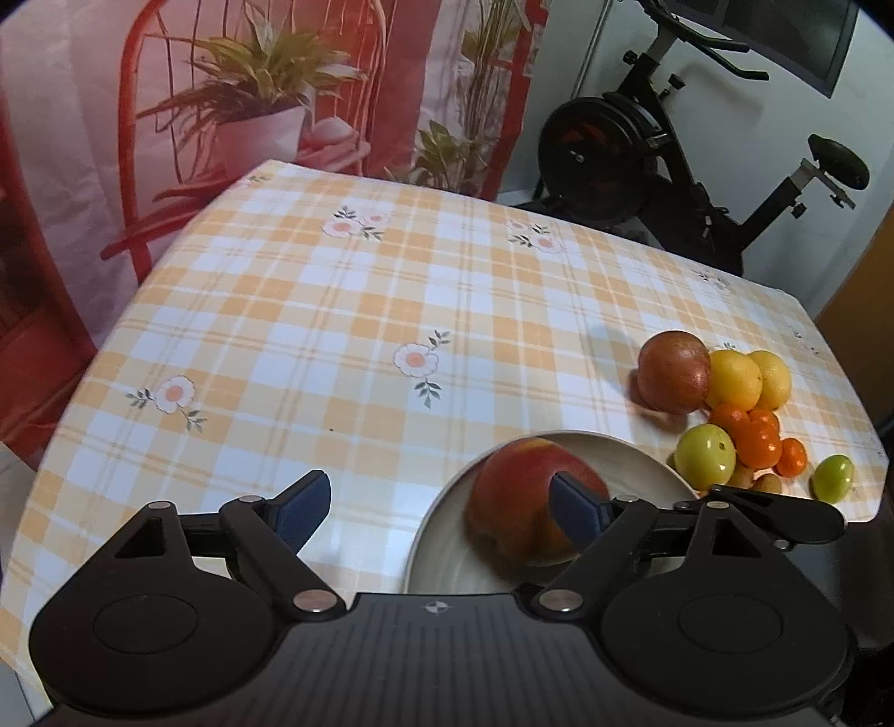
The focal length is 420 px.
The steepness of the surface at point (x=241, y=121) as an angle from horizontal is 88 degrees.
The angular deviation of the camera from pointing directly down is 42 degrees.
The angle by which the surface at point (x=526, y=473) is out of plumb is 60 degrees.
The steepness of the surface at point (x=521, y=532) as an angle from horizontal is 61 degrees.
